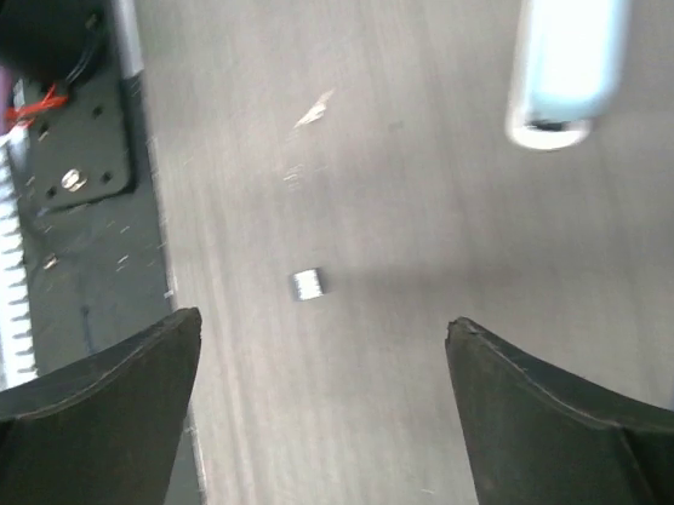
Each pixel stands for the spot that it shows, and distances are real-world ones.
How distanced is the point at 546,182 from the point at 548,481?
16.9 cm

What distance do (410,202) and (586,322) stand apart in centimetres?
9.8

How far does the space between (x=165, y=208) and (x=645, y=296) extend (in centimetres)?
24.7

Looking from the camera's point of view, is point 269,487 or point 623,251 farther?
point 269,487

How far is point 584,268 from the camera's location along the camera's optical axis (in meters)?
0.216

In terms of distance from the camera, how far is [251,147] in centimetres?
26.0

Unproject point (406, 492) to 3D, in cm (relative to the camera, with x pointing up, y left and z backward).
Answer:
(-11.9, -3.5, -23.1)

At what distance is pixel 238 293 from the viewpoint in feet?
0.848

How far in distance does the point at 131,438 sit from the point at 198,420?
176 mm

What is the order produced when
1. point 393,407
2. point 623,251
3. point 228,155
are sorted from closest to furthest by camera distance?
point 623,251 → point 393,407 → point 228,155

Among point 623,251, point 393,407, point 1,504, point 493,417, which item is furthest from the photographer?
point 393,407

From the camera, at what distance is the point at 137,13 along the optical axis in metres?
0.282

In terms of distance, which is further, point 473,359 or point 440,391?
point 440,391

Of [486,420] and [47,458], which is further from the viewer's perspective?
[486,420]

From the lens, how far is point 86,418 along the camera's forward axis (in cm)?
8.0

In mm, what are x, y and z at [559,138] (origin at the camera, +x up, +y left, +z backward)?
(52, -101, -217)

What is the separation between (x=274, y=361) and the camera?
251mm

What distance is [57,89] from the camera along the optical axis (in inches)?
10.96

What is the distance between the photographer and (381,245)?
23.9 cm

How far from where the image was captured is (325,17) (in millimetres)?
252

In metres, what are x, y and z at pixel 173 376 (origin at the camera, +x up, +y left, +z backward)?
(-0.033, 0.044, -0.125)

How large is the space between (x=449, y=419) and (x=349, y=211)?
11.4 cm

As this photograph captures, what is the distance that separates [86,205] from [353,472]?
21.8 cm
